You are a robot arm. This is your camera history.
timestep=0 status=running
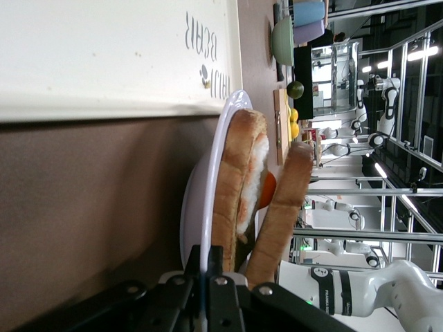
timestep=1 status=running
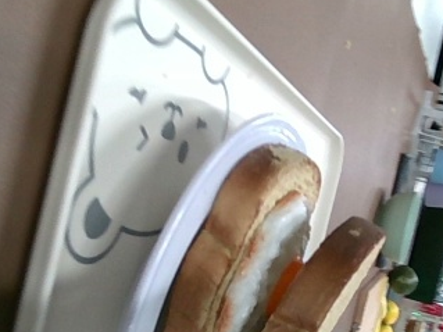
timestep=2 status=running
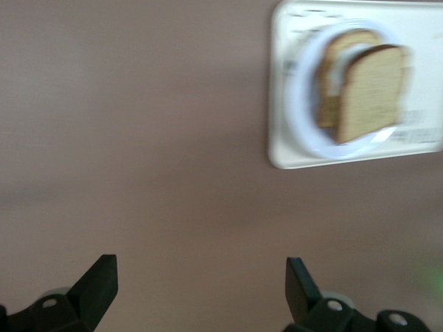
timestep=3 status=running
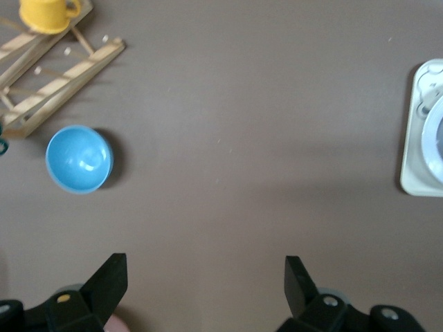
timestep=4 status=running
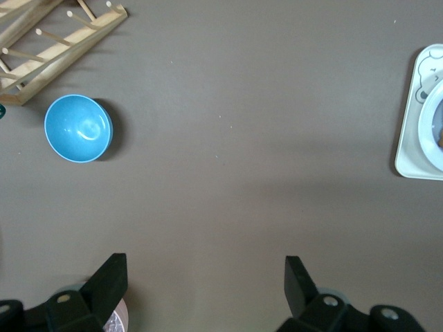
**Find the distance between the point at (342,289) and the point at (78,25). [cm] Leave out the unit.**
82.1

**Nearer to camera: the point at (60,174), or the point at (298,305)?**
point at (298,305)

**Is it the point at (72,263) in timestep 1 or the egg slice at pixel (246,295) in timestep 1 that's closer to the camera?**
point at (72,263) in timestep 1

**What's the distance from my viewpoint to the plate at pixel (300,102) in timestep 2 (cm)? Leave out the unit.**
47.7

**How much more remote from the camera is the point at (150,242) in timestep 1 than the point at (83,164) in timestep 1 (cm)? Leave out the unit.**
5.1

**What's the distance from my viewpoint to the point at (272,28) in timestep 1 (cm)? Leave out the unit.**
32.7

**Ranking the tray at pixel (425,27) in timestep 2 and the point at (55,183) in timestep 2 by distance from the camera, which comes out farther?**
tray at pixel (425,27) in timestep 2

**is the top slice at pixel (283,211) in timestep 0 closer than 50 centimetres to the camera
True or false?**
true

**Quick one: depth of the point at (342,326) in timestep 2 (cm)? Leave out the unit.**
9.6

